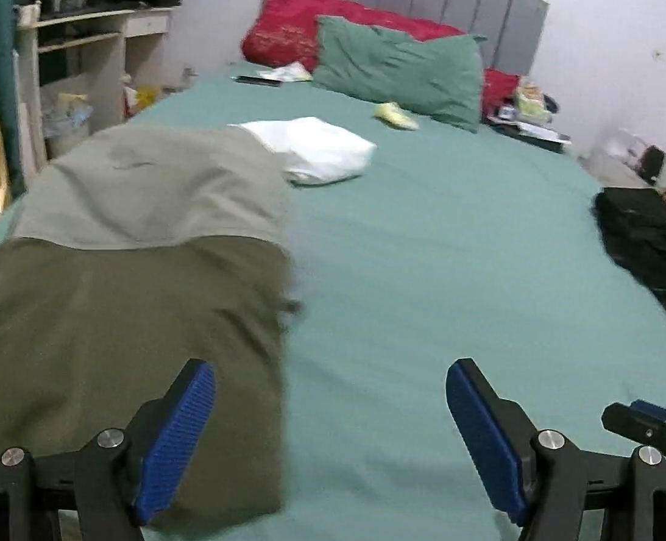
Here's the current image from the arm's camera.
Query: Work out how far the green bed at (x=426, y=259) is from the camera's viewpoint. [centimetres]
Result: 52.7 cm
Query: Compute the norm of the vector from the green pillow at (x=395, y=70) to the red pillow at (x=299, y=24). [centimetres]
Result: 48.0 cm
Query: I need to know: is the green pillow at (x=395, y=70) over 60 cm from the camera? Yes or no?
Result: yes
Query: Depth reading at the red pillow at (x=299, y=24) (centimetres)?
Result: 130.5 cm
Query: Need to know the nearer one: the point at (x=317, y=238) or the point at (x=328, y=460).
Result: the point at (x=328, y=460)
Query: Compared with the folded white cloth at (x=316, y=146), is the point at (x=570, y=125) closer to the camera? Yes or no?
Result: no
